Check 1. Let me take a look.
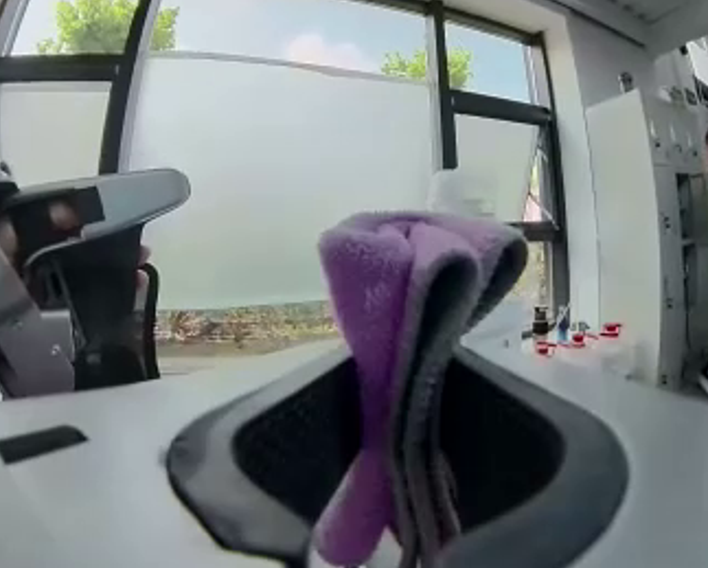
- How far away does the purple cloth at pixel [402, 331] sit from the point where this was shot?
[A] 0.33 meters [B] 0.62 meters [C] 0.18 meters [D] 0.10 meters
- D
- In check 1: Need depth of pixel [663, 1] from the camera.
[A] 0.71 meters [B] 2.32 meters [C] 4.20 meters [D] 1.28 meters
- D
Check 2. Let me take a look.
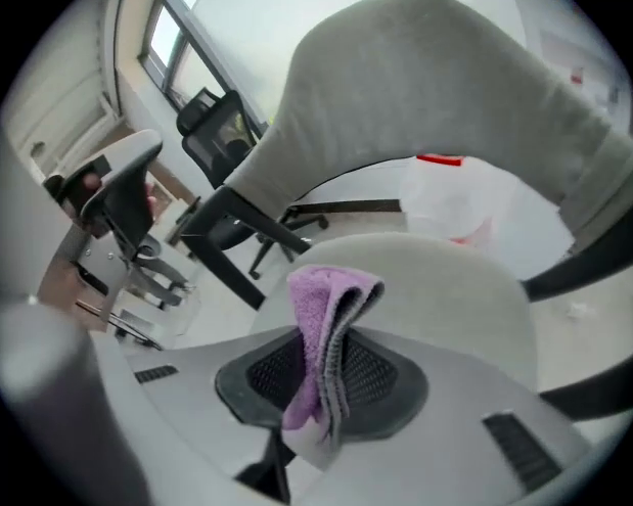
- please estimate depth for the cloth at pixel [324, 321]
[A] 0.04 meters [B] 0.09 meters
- B
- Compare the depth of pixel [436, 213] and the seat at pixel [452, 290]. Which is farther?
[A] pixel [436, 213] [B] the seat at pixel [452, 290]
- A
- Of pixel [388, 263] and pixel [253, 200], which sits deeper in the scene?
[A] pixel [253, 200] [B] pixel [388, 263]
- A
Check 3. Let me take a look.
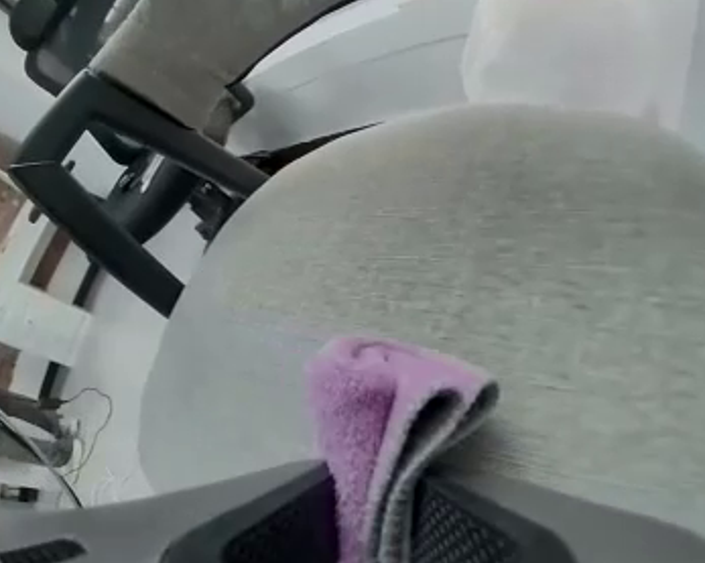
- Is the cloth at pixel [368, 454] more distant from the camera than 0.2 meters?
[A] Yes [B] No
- B
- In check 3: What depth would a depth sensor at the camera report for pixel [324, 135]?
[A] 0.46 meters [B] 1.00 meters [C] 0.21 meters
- B
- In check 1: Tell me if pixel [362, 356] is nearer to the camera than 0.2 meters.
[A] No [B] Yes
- B
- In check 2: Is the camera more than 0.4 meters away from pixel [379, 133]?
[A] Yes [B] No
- B
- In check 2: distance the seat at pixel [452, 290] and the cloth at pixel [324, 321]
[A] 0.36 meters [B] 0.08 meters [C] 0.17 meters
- C
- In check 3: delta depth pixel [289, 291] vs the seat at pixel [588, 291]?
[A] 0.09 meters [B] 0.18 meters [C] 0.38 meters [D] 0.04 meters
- A
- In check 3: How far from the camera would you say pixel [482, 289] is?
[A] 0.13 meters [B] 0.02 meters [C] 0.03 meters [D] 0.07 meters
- A
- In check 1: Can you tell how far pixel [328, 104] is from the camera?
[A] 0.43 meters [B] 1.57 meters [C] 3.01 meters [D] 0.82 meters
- B
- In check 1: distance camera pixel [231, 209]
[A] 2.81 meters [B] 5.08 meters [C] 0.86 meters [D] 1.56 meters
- D
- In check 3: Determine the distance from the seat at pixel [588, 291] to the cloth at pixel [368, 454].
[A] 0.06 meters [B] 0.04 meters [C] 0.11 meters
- C
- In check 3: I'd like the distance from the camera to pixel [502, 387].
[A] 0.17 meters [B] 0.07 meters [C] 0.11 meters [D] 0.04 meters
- C
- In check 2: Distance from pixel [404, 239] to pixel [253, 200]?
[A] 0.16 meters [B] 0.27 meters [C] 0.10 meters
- B
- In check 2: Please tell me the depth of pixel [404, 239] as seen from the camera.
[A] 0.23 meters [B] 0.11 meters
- A
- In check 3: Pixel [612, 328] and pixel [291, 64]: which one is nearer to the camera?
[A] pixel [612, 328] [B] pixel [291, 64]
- A
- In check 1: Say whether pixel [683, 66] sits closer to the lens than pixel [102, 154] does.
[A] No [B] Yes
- A
